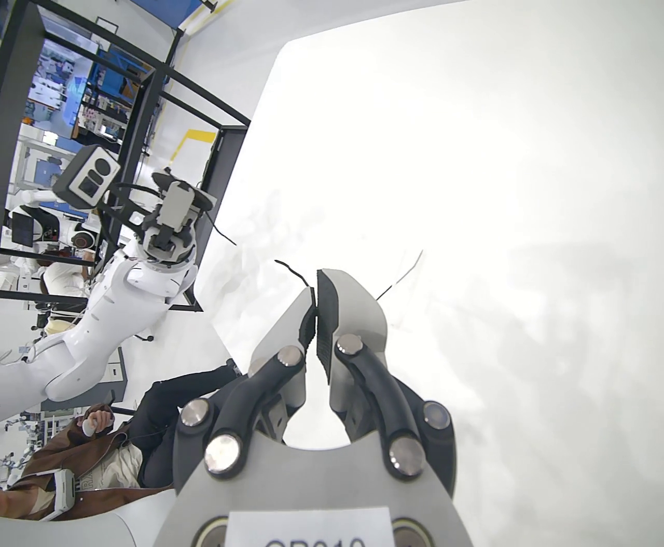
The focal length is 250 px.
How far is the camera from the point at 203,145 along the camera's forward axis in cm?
240.6

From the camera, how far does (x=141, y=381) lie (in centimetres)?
209.0

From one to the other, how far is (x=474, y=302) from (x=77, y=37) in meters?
4.982

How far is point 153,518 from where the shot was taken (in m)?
0.356

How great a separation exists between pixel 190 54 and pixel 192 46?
0.598 feet

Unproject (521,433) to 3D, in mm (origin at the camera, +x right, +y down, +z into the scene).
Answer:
(154, 129, 185)

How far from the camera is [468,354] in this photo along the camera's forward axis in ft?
0.718

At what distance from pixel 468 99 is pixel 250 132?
44.3 cm

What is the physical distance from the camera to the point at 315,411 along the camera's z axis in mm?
318

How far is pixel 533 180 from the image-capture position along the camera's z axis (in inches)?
8.02

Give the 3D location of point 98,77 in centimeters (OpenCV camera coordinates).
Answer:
(-296.4, -250.3, 291.3)

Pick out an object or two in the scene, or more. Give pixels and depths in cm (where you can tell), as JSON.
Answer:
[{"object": "short black strip", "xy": [220, 232], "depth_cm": 55.3}, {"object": "thin black zip tie", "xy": [290, 269]}]

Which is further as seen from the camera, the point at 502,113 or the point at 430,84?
the point at 430,84

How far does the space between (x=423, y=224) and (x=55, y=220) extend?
2.562 m

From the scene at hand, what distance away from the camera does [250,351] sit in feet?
1.391

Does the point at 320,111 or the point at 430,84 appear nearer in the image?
the point at 430,84

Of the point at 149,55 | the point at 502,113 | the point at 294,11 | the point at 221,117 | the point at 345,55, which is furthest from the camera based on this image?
the point at 221,117

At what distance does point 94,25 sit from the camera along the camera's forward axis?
573 millimetres
